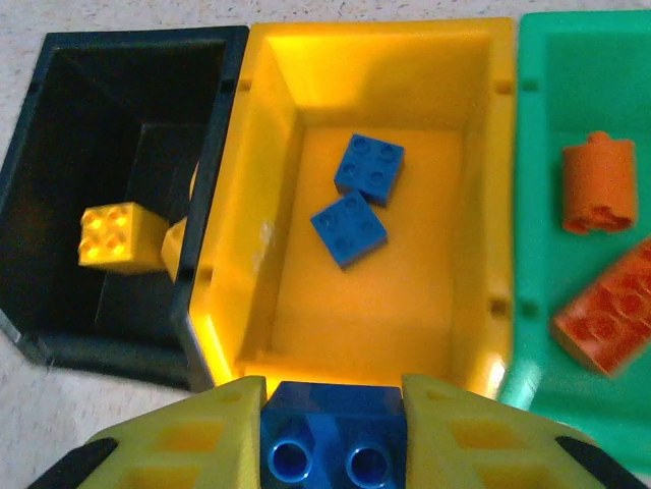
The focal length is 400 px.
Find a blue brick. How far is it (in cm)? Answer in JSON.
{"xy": [371, 163], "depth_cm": 22.3}
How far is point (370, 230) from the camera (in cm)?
21.2
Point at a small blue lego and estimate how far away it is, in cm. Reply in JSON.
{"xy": [329, 437], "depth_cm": 7.8}
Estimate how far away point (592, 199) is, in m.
0.187
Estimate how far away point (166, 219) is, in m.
0.263
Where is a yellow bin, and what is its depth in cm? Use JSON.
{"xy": [423, 306], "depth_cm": 21.7}
